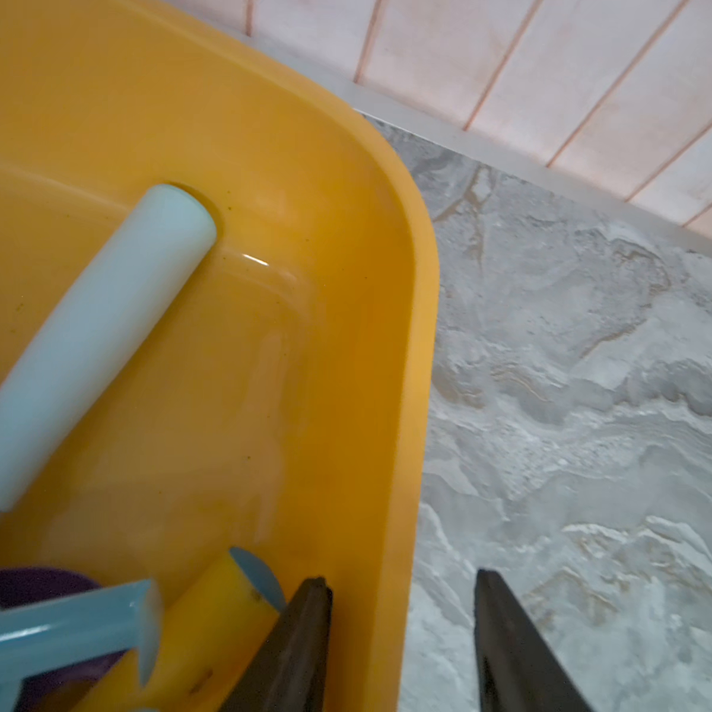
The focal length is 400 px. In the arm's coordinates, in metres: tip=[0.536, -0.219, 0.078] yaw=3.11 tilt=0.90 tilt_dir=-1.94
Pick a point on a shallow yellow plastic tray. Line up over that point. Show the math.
Shallow yellow plastic tray: at (29, 110)
Spot straight below the gripper: (337, 566)
Gap right in the picture ≈ -0.111 m
Gap up in the picture ≈ 0.123 m
Picture right, in the arm's axes = (cos(yaw), sin(yaw)) = (cos(3.11), sin(3.11)) = (-1.000, 0.032)
Picture up, in the arm's axes = (-sin(yaw), cos(yaw)) = (-0.032, -1.000)
Move = gap right × picture right + gap up × picture up = -0.111 × (-1.000, 0.032) + 0.123 × (-0.032, -1.000) = (0.107, -0.127) m
Target = tip + move = (0.536, -0.219) + (0.107, -0.127) = (0.643, -0.346) m
Length of the move = √(0.107² + (-0.127)²) = 0.166 m
Lined up before the move (within 0.02 m)? 0.166 ≥ 0.02, so no
